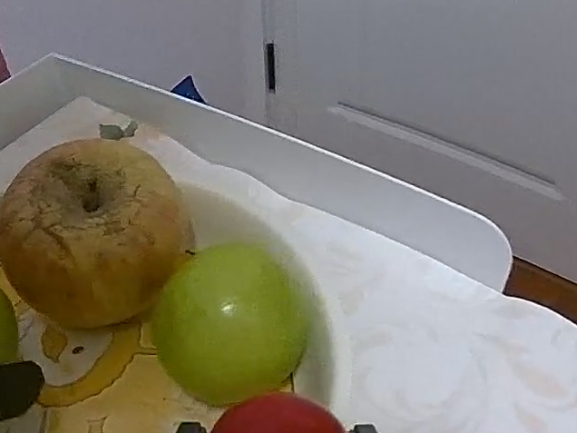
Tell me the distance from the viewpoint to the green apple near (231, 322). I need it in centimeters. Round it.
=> 21cm.
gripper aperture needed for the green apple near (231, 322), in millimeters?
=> 51mm.
